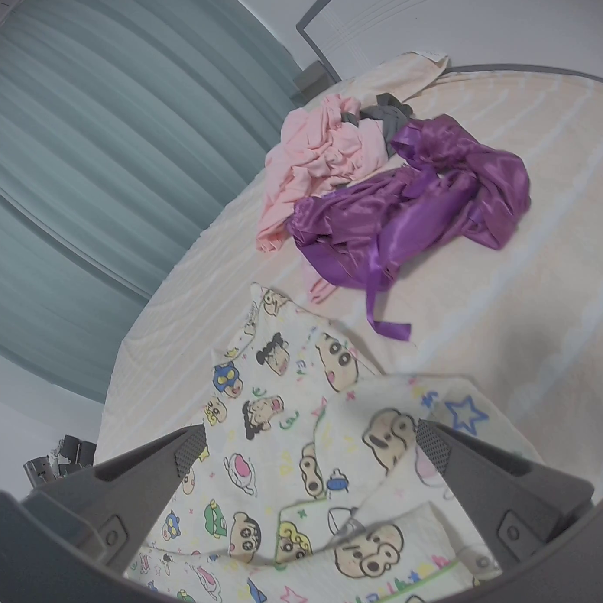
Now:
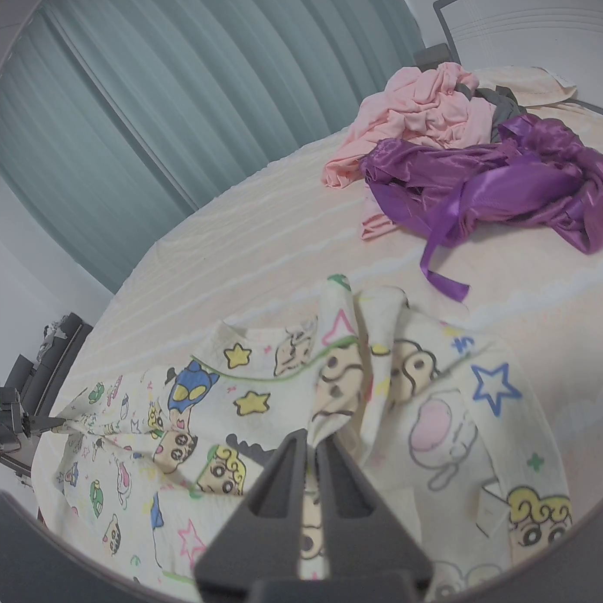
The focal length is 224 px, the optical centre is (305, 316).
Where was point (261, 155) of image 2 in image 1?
[189, 223]
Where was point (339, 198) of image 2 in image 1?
[279, 263]
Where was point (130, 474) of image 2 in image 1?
[213, 573]
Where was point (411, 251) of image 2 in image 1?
[357, 304]
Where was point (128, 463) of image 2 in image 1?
[206, 565]
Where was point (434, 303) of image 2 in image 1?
[388, 350]
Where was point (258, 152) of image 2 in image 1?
[186, 221]
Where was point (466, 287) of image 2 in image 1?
[408, 326]
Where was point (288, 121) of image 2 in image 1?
[203, 184]
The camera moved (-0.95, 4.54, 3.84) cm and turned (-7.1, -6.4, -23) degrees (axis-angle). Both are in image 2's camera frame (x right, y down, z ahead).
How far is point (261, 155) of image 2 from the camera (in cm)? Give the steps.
In image 1: (189, 223)
Lens distortion: too large to triangulate
Depth by eye ≈ 115.3 cm
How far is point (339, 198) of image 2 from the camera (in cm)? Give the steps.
In image 1: (279, 263)
Lens distortion: too large to triangulate
Depth by eye ≈ 31.5 cm
